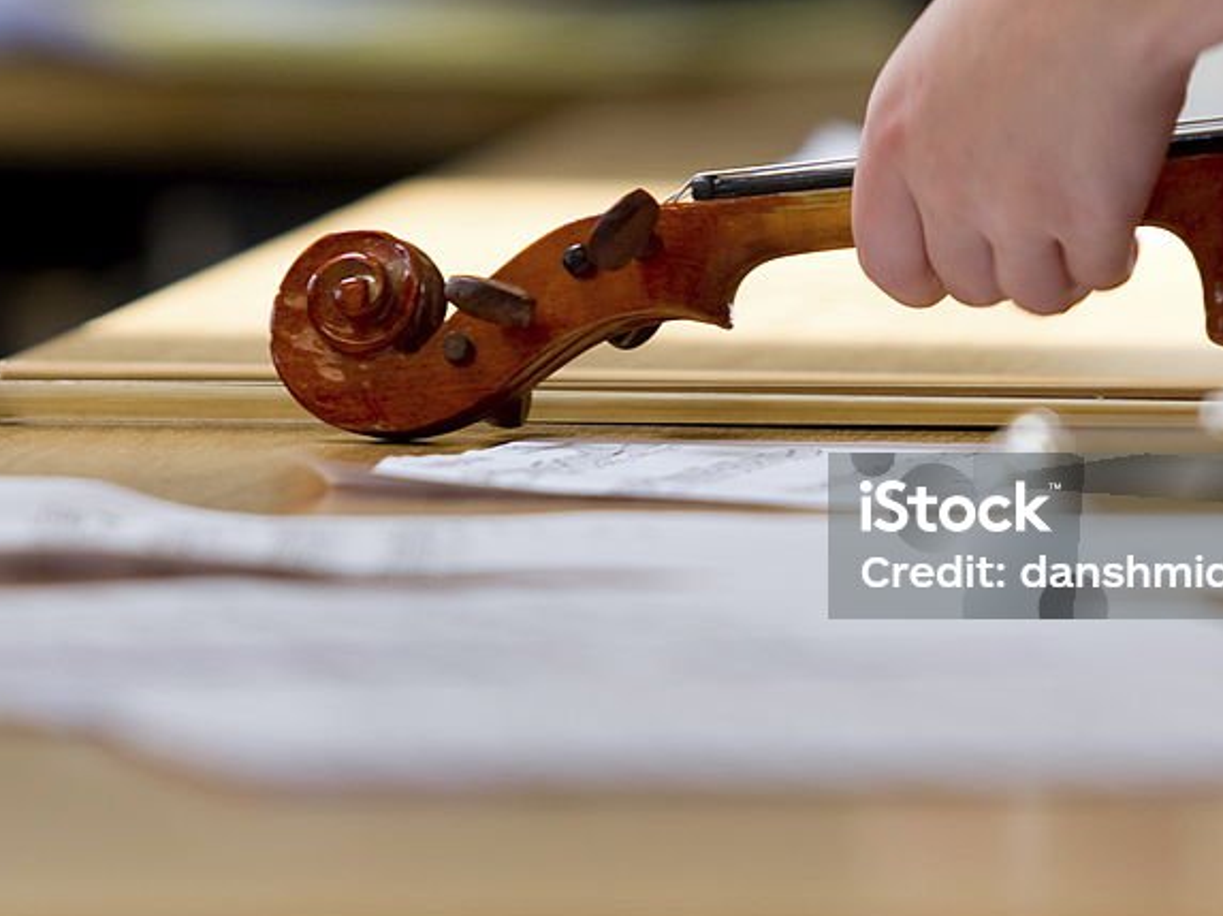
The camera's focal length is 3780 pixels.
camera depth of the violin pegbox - 89.4 centimeters
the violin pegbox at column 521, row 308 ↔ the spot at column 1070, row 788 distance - 33.5 centimeters
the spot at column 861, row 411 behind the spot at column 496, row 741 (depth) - 30.8 centimeters
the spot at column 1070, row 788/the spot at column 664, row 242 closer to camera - the spot at column 1070, row 788
